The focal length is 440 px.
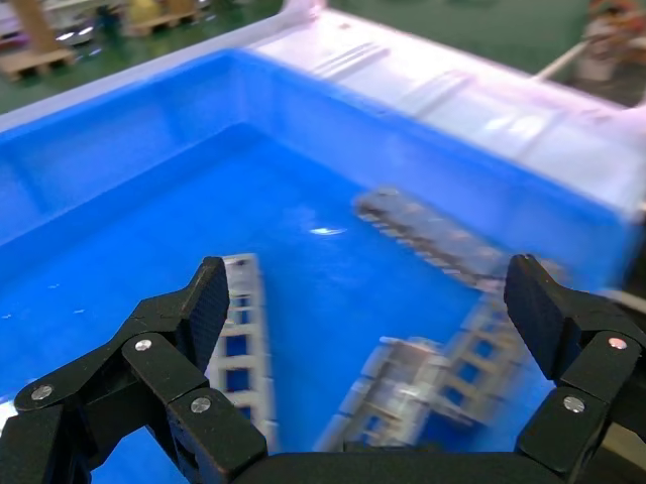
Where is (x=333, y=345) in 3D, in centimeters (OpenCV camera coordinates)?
(0.7, 6.7, 28.4)

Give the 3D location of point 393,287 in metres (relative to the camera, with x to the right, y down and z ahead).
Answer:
(0.051, 0.033, 0.316)

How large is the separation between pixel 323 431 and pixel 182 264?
6.57 inches

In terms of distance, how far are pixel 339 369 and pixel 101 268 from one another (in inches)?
7.79

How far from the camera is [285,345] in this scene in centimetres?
28.6

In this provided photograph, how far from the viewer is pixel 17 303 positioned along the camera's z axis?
314 millimetres

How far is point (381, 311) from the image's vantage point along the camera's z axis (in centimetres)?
30.2

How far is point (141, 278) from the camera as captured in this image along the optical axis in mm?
329

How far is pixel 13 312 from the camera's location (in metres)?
0.309

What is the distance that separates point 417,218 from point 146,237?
0.714 ft

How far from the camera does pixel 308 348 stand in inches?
11.16

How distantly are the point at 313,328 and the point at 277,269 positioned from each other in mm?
59

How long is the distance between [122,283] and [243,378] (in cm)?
13.3

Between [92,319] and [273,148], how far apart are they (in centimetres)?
22.9

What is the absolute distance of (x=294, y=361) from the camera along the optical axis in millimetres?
277

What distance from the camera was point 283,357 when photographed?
0.279 metres

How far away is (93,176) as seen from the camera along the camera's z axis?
0.386 metres

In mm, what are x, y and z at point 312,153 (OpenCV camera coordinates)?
(-10, -85, 427)
